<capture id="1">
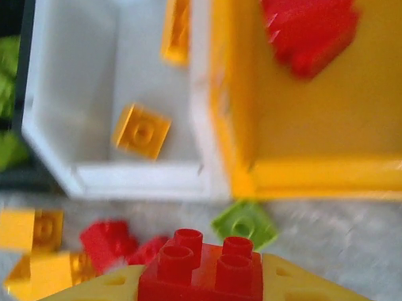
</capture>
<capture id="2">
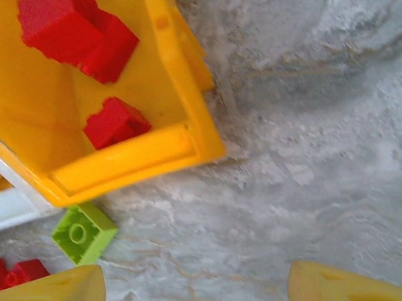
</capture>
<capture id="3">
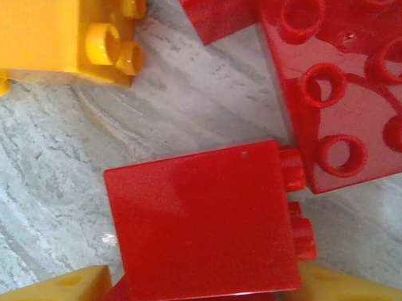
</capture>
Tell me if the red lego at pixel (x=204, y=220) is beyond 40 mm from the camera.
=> Yes
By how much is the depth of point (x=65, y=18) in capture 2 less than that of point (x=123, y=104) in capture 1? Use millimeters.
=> 80 mm
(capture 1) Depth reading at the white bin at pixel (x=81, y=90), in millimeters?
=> 225 mm
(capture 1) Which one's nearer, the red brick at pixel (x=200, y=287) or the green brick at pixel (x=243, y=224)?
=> The red brick
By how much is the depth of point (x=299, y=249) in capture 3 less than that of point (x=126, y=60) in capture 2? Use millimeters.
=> 166 mm
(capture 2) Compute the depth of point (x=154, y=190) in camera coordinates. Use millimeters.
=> 215 mm
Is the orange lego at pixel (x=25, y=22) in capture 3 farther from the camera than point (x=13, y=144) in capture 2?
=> No
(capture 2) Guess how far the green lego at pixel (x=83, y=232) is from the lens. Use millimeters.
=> 210 mm
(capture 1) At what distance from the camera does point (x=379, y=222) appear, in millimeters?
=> 186 mm
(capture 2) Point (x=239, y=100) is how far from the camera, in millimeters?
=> 206 mm
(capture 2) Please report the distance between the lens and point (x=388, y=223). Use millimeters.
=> 167 mm
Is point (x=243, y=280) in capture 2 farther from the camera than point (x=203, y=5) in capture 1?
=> Yes
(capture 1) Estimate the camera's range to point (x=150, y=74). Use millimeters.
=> 254 mm
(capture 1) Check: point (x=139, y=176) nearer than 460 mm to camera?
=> Yes
